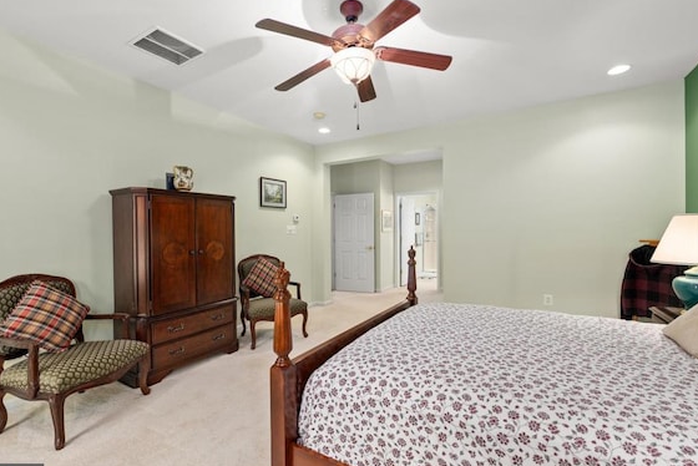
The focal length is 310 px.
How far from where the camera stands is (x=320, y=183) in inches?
207

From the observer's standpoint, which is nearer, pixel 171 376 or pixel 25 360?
pixel 25 360

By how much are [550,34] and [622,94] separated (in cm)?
166

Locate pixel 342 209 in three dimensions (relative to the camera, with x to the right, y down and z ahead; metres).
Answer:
(-0.14, -0.50, 6.57)

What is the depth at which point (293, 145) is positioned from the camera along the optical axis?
4.84 meters

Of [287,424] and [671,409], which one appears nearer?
[671,409]

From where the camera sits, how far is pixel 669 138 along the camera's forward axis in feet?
9.82

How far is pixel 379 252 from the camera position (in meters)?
6.27

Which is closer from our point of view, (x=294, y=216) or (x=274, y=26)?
(x=274, y=26)

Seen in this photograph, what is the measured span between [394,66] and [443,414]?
2.66 m

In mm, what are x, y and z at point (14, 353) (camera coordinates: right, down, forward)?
(-2206, 790, 2139)

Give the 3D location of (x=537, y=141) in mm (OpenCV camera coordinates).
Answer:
(2227, -1084, 3605)

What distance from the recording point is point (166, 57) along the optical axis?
2.59 m

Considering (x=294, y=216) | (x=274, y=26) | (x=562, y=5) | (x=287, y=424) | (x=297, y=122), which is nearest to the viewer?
(x=287, y=424)

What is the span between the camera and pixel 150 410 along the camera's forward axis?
2265 mm

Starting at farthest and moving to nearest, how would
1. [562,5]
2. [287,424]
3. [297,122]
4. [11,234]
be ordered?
[297,122], [11,234], [562,5], [287,424]

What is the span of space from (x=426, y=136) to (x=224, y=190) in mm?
2772

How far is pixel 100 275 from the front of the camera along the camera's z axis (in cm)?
277

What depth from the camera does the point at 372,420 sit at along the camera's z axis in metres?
1.22

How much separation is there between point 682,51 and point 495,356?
3084 mm

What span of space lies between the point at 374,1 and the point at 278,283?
1.77 m

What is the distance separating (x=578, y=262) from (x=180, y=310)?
13.6 feet

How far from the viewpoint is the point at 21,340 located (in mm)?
1927
